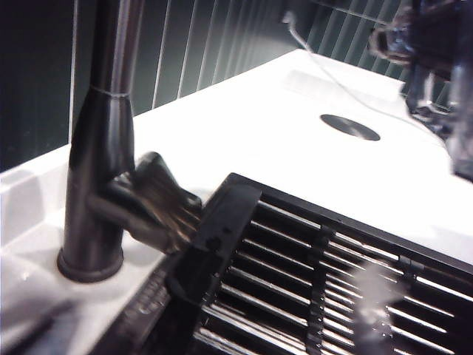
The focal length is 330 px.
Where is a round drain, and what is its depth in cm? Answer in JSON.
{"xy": [344, 125], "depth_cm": 90.8}
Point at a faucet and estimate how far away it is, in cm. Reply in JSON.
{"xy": [112, 197], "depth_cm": 21.7}
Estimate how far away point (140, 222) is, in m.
0.21
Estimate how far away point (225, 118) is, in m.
0.69
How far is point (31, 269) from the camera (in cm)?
24.7
